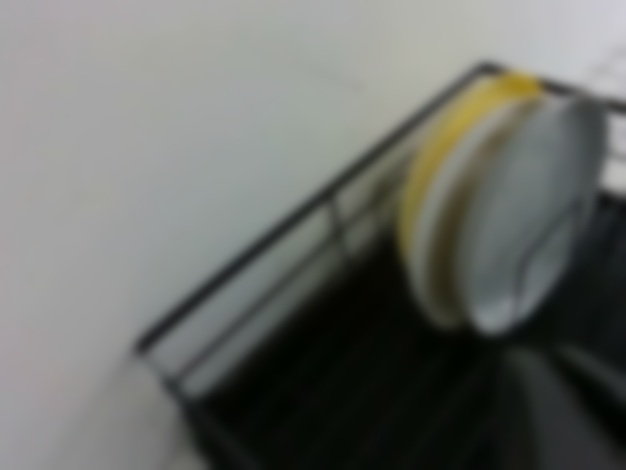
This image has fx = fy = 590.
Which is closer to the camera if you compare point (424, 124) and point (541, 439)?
point (541, 439)
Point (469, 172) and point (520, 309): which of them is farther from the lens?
point (520, 309)
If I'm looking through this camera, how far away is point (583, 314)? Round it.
about 50 centimeters
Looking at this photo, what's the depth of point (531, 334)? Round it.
about 50 centimeters
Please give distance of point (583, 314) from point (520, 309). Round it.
about 5 centimeters
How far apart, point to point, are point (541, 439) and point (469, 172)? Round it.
about 36 centimeters
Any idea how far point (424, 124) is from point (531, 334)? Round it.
about 21 centimeters
